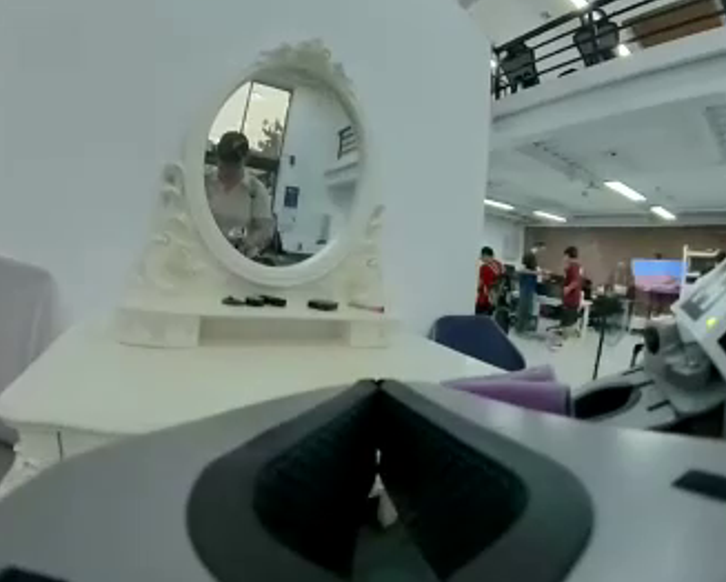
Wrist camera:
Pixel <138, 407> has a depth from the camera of 44.9cm.
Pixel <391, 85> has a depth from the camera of 96.3cm.
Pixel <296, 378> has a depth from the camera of 66.2cm.
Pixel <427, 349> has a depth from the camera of 95.1cm.
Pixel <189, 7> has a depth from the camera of 64.9cm.
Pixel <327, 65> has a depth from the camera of 81.3cm.
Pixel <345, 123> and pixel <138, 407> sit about 87.8cm from each other.
